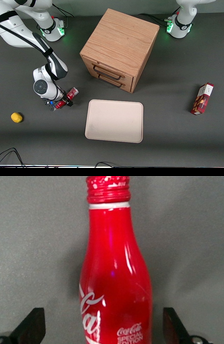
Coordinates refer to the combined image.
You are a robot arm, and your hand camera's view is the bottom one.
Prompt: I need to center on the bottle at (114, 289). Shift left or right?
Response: Pretty sure it's right.

